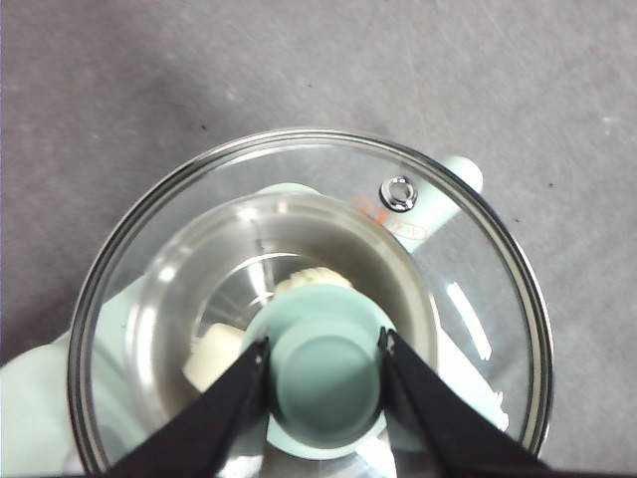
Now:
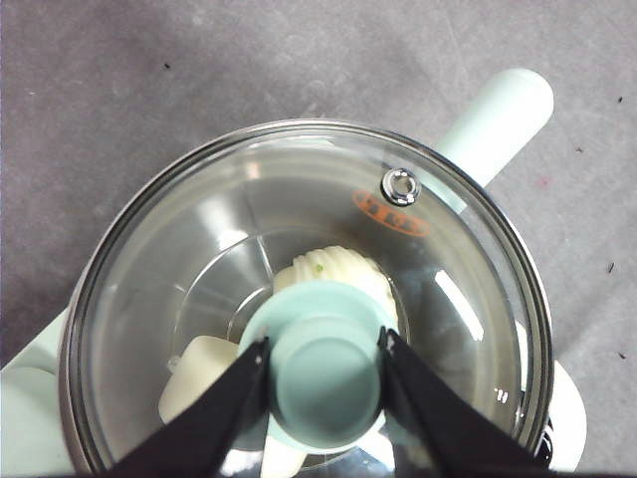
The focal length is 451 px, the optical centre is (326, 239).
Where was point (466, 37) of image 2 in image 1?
[433, 128]
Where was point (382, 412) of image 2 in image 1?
moved
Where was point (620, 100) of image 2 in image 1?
[550, 185]
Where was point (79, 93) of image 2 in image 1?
[133, 140]
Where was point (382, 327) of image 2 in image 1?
moved
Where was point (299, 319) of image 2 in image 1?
moved
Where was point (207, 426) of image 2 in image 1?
on the gripper
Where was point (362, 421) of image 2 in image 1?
moved
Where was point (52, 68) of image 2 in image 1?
[115, 119]
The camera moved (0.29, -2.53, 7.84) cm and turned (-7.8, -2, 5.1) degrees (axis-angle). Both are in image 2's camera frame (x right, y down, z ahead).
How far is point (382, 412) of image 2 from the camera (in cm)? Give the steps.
Same point in image 1: it moved, so can't triangulate
Depth: about 11.1 cm
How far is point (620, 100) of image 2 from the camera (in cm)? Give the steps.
Same point in image 1: (550, 185)
Lens distortion: small
With the camera's turn undone = (550, 185) rotated by (7.8, 2, -5.1) degrees = (568, 98)
Parallax in x = 568 - 620 = -52 px
Pixels from centre = 568 - 326 = 242 px
Depth = (focal length * move right - pixels from centre * move ahead) / parallax = (451 * 0.29 - 242 * 7.84) / (-52) = (130.79 - 1897.28) / (-52) = -1766.49 / (-52) = 34.0 cm
